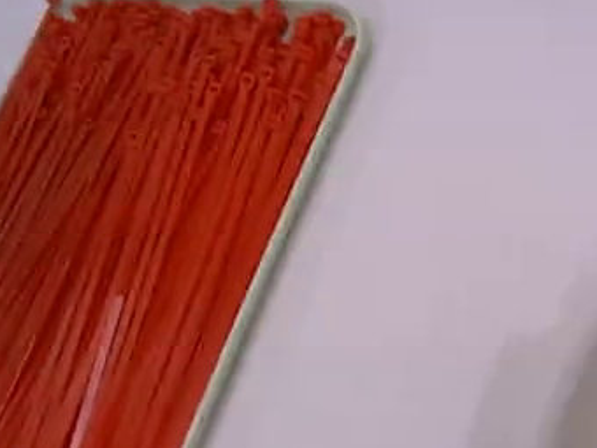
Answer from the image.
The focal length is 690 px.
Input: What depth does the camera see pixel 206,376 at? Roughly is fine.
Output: It's roughly 34 centimetres from the lens.
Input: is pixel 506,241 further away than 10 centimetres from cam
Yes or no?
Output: yes
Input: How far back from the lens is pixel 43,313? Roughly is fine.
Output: Roughly 41 centimetres.
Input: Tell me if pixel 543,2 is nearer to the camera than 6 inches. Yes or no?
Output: no
